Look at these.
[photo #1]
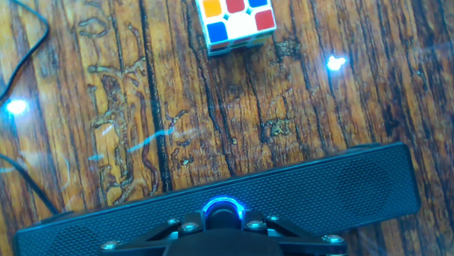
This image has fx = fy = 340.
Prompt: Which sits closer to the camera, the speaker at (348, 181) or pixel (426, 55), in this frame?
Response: The speaker at (348, 181) is closer.

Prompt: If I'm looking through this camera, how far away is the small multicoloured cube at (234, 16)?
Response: The depth is 26.6 cm.

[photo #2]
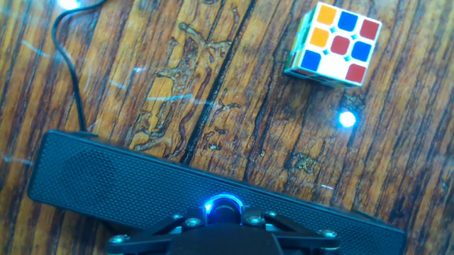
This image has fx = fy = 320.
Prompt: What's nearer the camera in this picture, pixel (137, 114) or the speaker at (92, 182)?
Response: The speaker at (92, 182).

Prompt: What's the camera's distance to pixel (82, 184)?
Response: Around 25.8 cm.

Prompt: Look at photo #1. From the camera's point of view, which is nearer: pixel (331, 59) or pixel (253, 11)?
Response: Pixel (253, 11) is nearer.

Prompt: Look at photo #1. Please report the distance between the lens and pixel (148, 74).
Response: Its depth is about 32.1 cm.

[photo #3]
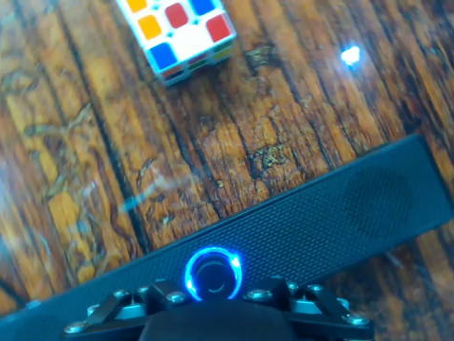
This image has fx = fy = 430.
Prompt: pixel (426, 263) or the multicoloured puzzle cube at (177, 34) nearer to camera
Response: The multicoloured puzzle cube at (177, 34) is nearer.

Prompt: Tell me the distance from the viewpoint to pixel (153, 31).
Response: Looks like 26.5 cm.

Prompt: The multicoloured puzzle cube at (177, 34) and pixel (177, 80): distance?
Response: 5.6 cm or so.

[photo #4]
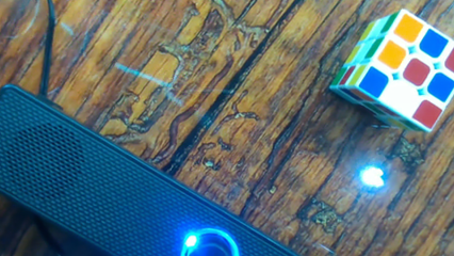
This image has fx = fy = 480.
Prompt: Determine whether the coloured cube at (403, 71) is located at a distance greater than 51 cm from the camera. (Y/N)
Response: N

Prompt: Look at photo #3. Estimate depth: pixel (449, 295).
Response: 33.4 cm.

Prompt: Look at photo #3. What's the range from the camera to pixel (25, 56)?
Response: That's 31.9 cm.

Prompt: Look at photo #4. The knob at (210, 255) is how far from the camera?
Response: That's 28.6 cm.

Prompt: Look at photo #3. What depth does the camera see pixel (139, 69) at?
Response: About 32.2 cm from the camera.

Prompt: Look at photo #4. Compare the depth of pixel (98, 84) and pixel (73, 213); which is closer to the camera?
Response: Pixel (73, 213), by the look of it.

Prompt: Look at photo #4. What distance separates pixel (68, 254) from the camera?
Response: Its depth is about 34.1 cm.

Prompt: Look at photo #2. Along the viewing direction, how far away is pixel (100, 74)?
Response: Roughly 31.3 cm from the viewpoint.

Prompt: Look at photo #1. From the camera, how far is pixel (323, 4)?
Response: Somewhere near 32.6 cm.

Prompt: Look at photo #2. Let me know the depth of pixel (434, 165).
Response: Roughly 33.1 cm.

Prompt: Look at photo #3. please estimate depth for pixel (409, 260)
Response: It's 33.2 cm away.

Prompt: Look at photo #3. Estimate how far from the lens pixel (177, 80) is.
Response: 31.9 cm.

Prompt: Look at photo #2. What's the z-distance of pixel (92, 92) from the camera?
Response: 31.4 cm from the camera.

